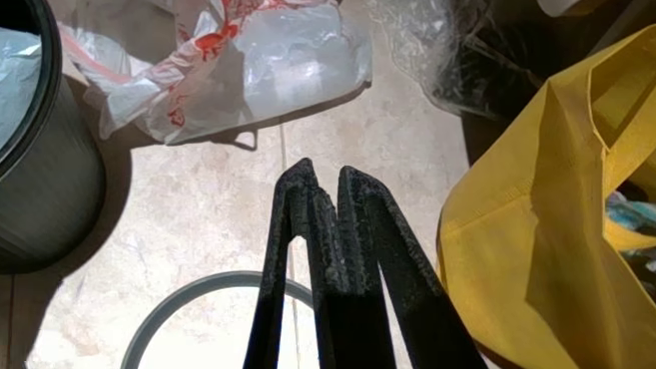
Question: I'd like to know how much farther the spot at (135,341) is than the spot at (626,46) from where the camera is.
A) 0.353 m
B) 0.250 m
Answer: B) 0.250 m

Question: How far is the yellow bag near (541,249) from where the picture was taken?
A) 0.567 m
B) 0.331 m
Answer: A) 0.567 m

Question: Less than 1 m from the camera: is that where the bin near (42,180) is?
A) Yes
B) No
Answer: A) Yes

